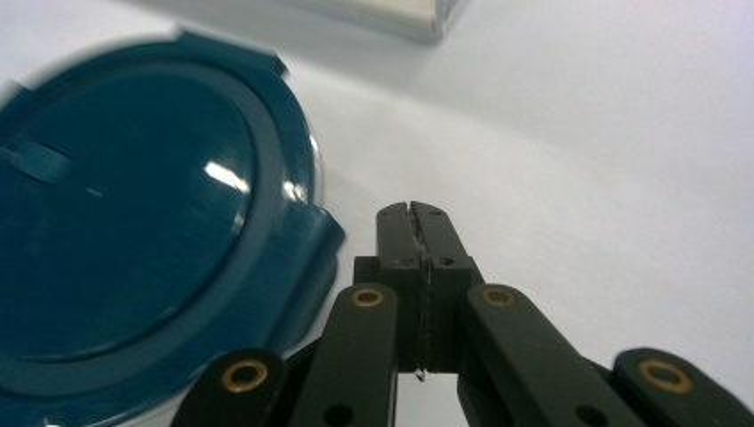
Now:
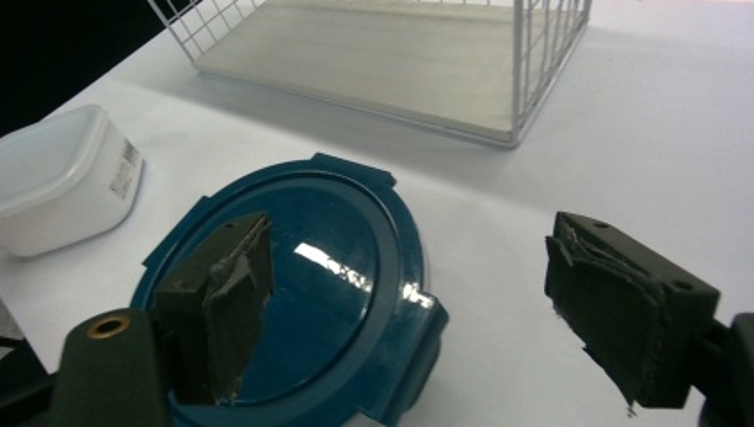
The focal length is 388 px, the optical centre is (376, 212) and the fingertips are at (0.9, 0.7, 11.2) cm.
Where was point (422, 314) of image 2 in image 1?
[308, 232]
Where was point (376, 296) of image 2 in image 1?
[251, 210]
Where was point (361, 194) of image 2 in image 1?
[239, 84]
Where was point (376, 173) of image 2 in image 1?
[259, 58]
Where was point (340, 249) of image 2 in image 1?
[207, 151]
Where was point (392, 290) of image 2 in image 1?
[272, 203]
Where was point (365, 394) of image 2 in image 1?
[229, 337]
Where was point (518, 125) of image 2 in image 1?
[442, 12]
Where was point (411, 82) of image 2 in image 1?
out of view
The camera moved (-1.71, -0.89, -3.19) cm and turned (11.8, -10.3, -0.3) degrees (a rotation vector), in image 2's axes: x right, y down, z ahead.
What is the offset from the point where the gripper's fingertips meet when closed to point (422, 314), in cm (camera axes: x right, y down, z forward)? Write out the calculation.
Match in image 1: (308, 232)
Lens distortion: small
Corrected for the turn = (308, 232) rotated by (-11.8, 10.3, 0.3) degrees = (377, 313)
Shift in x = 377 - 422 = -45 px
Pixels from centre = 377 - 376 = 1 px
Depth = (focal length · move right - pixels from centre · move ahead) / shift = (388 · (-1.71) - 1 · (-3.19)) / (-45) = (-663.48 - (-3.19)) / (-45) = -660.29 / (-45) = 14.7 cm
Right of the camera = (x - centre x) · depth / focal length = (422 - 376) · 14.7 / 388 = 1.7 cm
Down from the camera = (y - centre y) · depth / focal length = (314 - 212) · 14.7 / 388 = 3.9 cm
Offset = (right, down, depth) - fingertips = (1.7, 3.9, 14.7) - (0.9, 0.7, 11.2) = (0.8, 3.2, 3.5) cm
Would closing now pinch that exact spot? no
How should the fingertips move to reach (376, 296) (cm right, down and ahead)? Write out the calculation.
Match in image 1: (251, 210)
Lens distortion: small
Corrected for the turn = (251, 210) rotated by (-11.8, 10.3, 0.3) degrees = (323, 289)
Shift in x = 323 - 376 = -53 px
Pixels from centre = 323 - 376 = -53 px
Depth = (focal length · move right - pixels from centre · move ahead) / shift = (388 · (-1.71) - (-53) · (-3.19)) / (-53) = (-663.48 - 169.07) / (-53) = -832.55 / (-53) = 15.7 cm
Right of the camera = (x - centre x) · depth / focal length = (376 - 376) · 15.7 / 388 = 0.0 cm
Down from the camera = (y - centre y) · depth / focal length = (296 - 212) · 15.7 / 388 = 3.4 cm
Offset = (right, down, depth) - fingertips = (0.0, 3.4, 15.7) - (0.9, 0.7, 11.2) = (-0.9, 2.7, 4.5) cm
Would closing now pinch that exact spot? no
